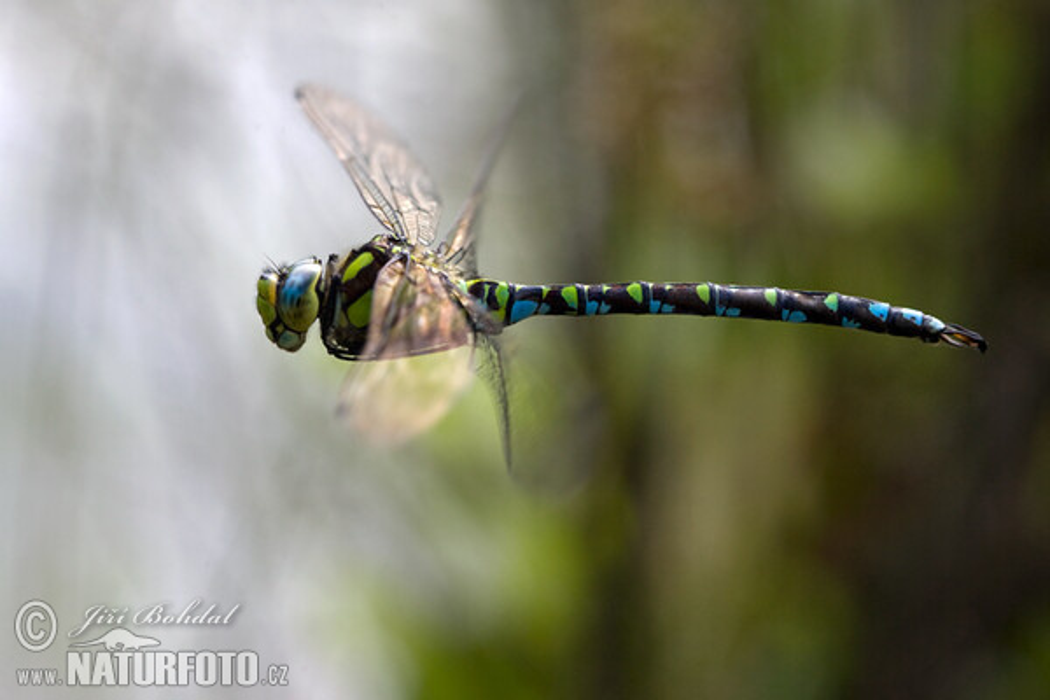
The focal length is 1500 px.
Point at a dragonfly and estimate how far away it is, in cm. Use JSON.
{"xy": [471, 305], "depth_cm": 14.6}
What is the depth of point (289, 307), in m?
0.139
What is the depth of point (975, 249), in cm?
19.9
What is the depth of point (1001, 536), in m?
0.192
